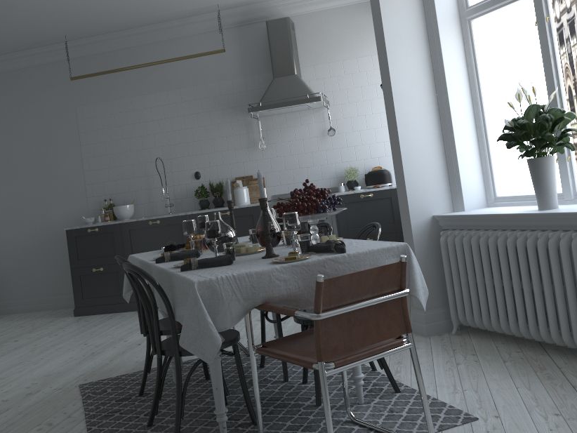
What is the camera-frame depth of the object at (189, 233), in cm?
382.8
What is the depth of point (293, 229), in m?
2.974
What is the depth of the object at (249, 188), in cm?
734.9
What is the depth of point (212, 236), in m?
3.218
